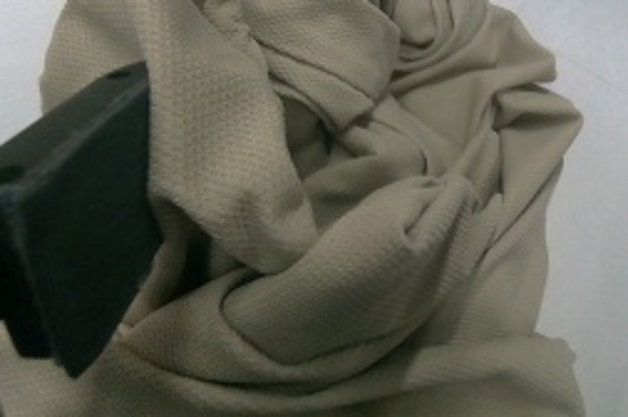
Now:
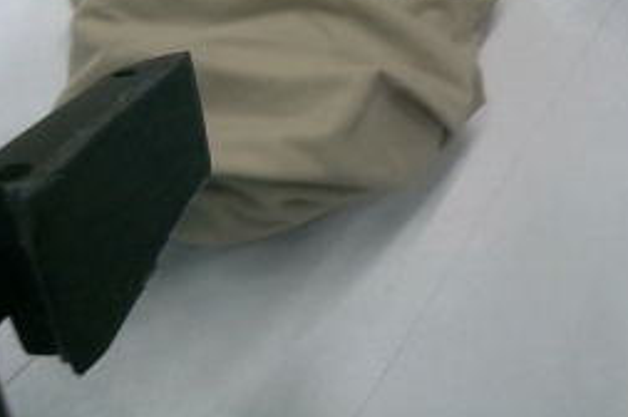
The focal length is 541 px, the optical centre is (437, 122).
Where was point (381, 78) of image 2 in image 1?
out of view
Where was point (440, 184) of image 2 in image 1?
out of view
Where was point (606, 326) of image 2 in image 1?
out of view
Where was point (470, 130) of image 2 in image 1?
hidden
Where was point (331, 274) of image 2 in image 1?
out of view
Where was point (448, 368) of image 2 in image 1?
out of view
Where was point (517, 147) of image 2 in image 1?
[615, 375]
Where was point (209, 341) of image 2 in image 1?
out of view
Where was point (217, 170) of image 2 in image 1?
out of view
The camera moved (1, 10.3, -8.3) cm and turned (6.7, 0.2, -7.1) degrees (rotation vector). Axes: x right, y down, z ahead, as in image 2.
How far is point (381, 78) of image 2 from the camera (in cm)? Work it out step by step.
Same point in image 1: out of view, so can't triangulate
Depth by eye ≈ 17.3 cm
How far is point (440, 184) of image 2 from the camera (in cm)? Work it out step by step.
Same point in image 1: out of view, so can't triangulate
Depth by eye ≈ 23.4 cm
